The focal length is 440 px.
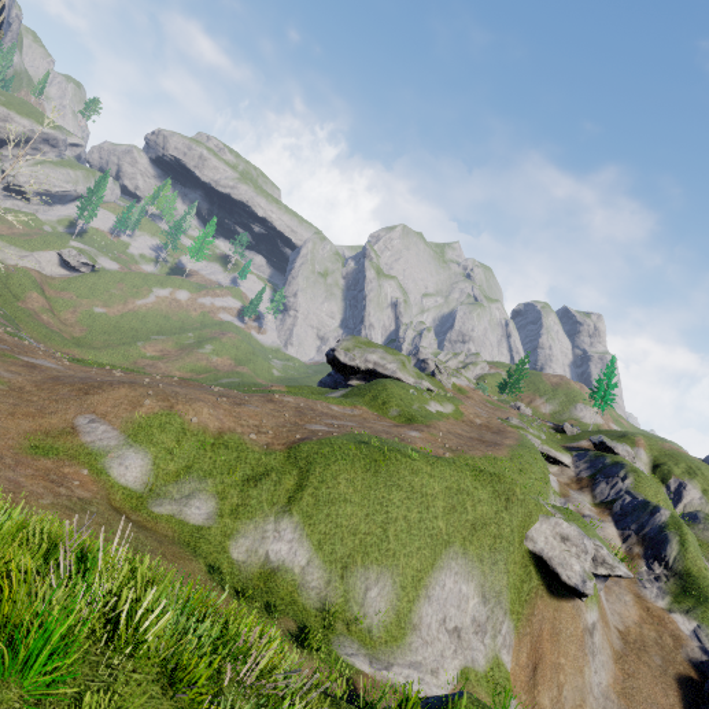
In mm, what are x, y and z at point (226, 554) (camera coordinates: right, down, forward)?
(-4466, 7072, 16095)

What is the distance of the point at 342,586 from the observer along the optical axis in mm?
16489

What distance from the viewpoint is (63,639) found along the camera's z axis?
17.5 ft

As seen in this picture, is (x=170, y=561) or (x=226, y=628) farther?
(x=170, y=561)

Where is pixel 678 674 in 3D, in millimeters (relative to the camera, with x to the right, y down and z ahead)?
(14680, 14429, 19536)

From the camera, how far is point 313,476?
19082 mm

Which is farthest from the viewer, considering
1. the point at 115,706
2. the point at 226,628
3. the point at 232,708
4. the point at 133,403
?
the point at 133,403

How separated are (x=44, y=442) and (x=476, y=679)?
1783 cm

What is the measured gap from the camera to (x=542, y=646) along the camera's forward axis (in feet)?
58.6

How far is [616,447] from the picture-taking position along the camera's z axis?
145ft

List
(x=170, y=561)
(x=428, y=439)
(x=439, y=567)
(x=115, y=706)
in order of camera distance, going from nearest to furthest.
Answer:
1. (x=115, y=706)
2. (x=170, y=561)
3. (x=439, y=567)
4. (x=428, y=439)

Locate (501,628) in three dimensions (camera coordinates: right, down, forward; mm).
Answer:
(6001, 11100, 17870)

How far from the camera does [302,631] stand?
46.7ft

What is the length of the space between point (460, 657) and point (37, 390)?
20087 mm

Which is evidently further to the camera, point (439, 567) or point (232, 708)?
point (439, 567)

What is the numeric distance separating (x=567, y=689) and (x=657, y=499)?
24570mm

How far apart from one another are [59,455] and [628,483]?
39.7m

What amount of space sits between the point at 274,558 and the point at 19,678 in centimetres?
1255

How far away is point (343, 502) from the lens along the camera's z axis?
1838 centimetres

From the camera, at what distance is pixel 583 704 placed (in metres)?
17.1

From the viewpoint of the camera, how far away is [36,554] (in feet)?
22.0

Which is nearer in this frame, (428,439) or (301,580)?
(301,580)

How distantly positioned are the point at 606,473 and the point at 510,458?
51.8 ft
